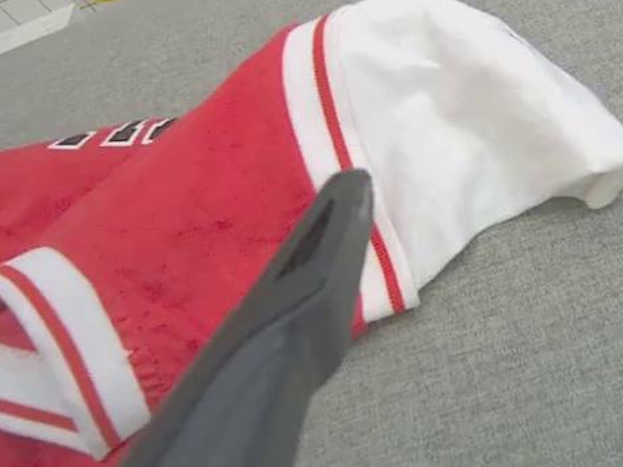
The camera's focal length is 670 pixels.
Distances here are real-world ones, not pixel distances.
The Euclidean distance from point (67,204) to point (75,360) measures 8.1 cm.
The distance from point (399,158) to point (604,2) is 11.0 cm.
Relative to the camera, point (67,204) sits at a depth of 26.2 cm.
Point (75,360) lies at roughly 19.8 cm from the camera.
